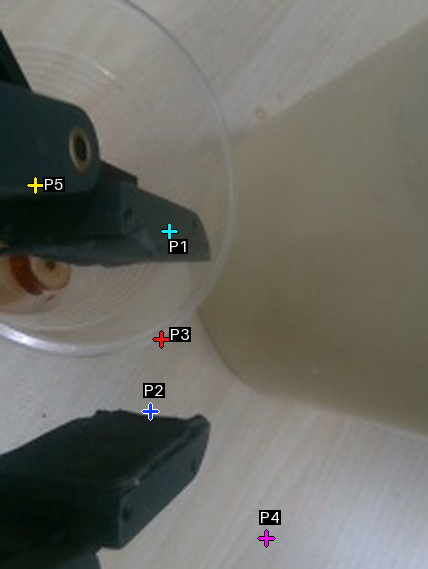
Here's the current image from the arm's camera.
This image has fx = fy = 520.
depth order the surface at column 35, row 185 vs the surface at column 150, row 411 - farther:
The surface at column 150, row 411.
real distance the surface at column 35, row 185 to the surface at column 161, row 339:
6.1 inches.
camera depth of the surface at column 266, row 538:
9.3 inches.
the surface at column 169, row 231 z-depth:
3.5 inches.
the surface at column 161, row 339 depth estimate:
8.3 inches.
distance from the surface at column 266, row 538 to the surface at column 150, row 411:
3.4 inches.
